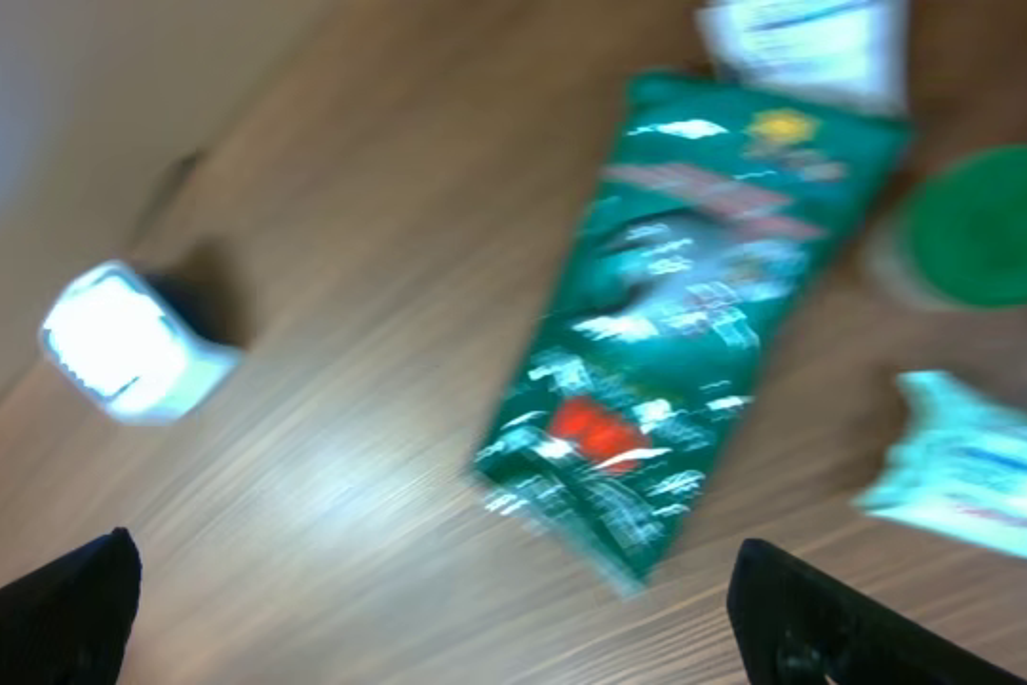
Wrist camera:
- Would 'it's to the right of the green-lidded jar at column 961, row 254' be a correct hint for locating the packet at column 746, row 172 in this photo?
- No
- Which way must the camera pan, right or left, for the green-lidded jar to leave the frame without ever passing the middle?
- Left
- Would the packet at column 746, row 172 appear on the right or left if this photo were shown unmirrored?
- Right
